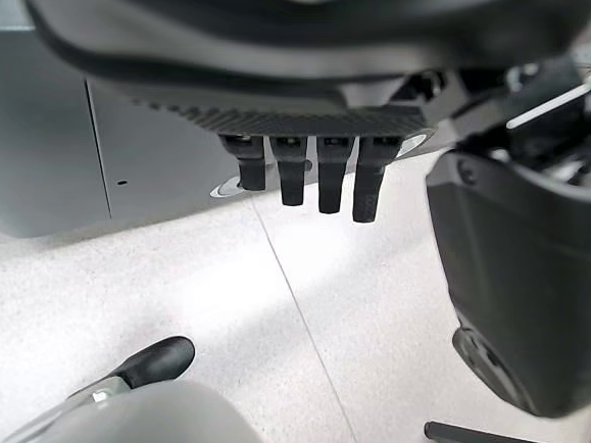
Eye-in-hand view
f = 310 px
**Which lies at the greater depth: the spot at pixel (445,254) or the spot at pixel (509,254)?**
It would be the spot at pixel (445,254).

**In this picture, how far from the camera is the spot at pixel (522,109)? Roughly is fine.**
Around 0.06 m.

**How much distance separates the camera from the spot at pixel (19,392)? Roughly is fine.**
Looks like 0.43 m.

